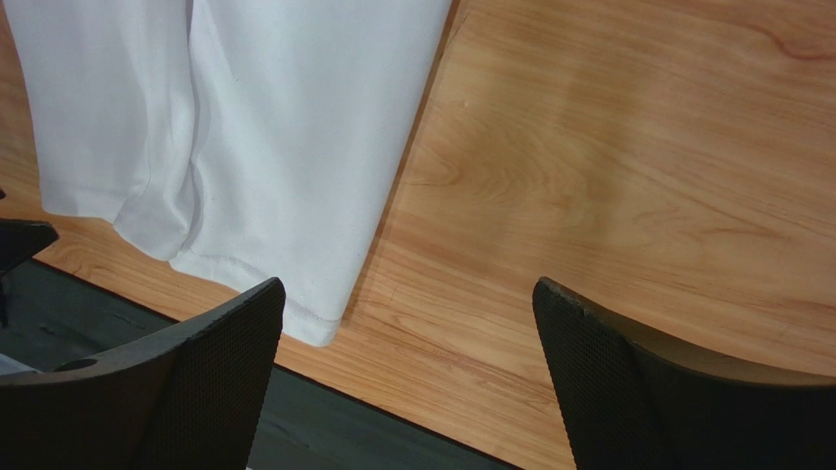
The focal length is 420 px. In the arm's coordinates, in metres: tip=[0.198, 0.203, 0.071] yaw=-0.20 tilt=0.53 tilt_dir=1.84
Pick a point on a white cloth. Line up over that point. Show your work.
White cloth: at (225, 108)
Spot straight below the gripper: (445, 219)
Gap right in the image ≈ -0.113 m
Gap up in the image ≈ 0.050 m
Image right, in the arm's axes = (cos(yaw), sin(yaw)) = (cos(-0.20), sin(-0.20)) = (0.980, -0.199)
Image up, in the arm's axes = (-sin(yaw), cos(yaw)) = (0.199, 0.980)
Move = gap right × image right + gap up × image up = -0.113 × (0.980, -0.199) + 0.050 × (0.199, 0.980) = (-0.101, 0.071) m
New position = tip + move = (0.198, 0.203) + (-0.101, 0.071) = (0.097, 0.274) m
Distance to move = √((-0.101)² + 0.071²) = 0.123 m
Lined up before moving (within 0.02 m)? 0.123 ≥ 0.02, so no
